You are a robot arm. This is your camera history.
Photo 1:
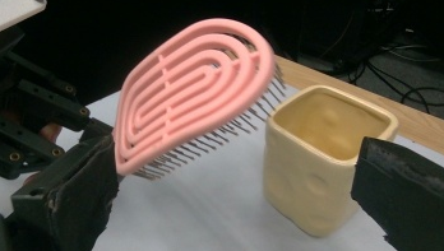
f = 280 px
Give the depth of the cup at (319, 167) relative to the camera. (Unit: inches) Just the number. 8
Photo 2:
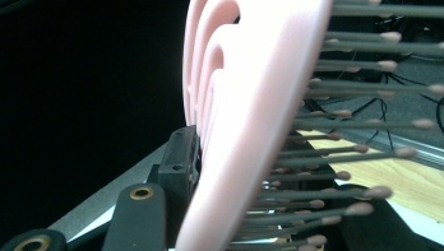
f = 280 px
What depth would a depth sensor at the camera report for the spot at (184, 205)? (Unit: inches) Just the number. 3
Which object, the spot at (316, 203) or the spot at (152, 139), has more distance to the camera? spot at (152, 139)
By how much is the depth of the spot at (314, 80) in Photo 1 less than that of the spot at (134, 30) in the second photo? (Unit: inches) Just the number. 21
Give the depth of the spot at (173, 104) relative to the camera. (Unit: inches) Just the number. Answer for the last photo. 50
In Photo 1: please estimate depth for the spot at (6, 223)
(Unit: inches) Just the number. 2
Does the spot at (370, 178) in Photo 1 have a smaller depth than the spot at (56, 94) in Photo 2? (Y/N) Y
